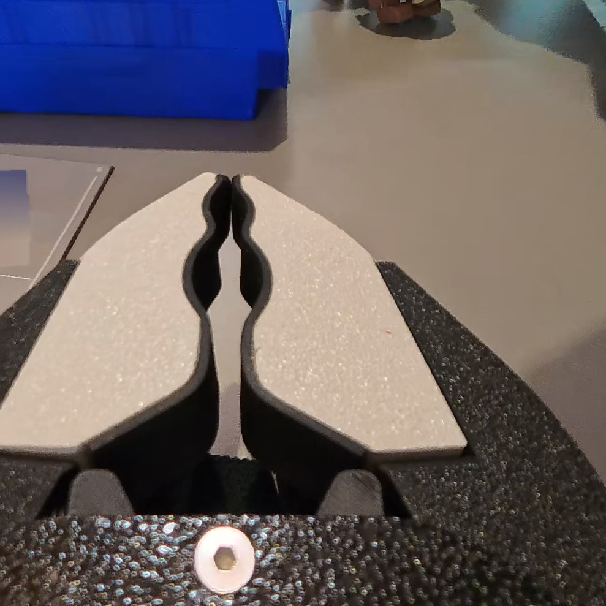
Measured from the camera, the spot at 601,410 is 21cm away.
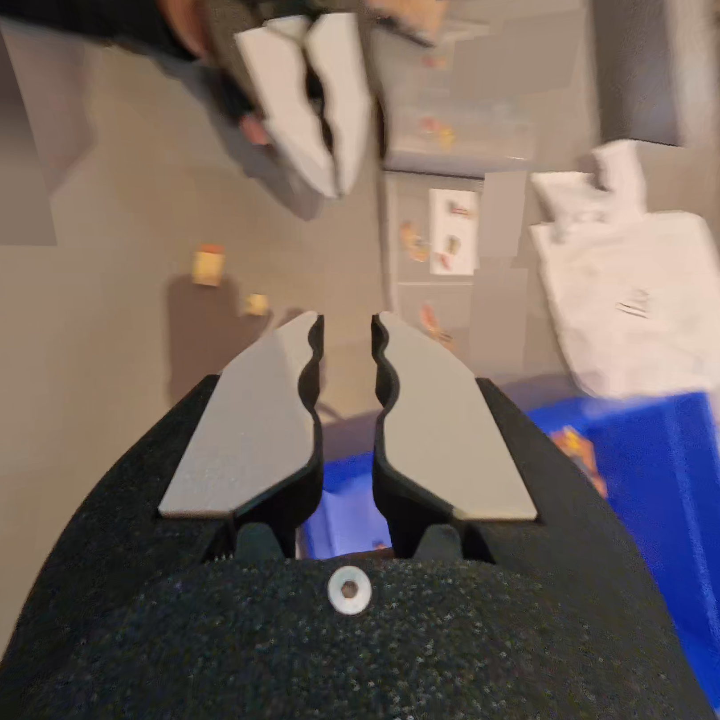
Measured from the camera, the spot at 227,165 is 27cm away.
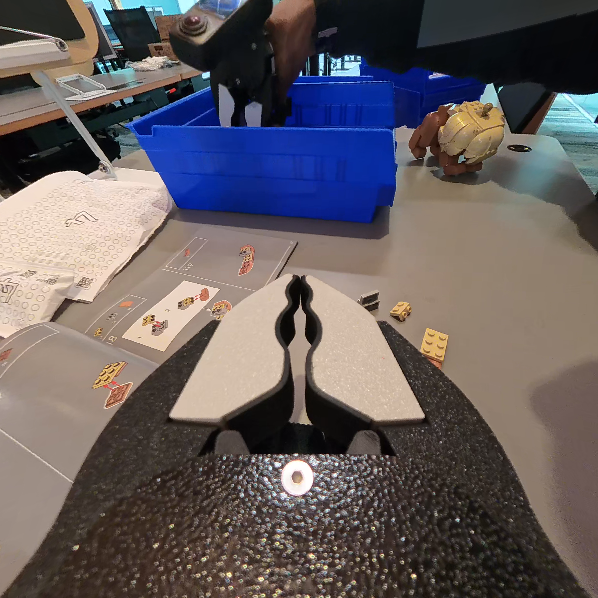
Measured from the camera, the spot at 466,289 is 23cm away.
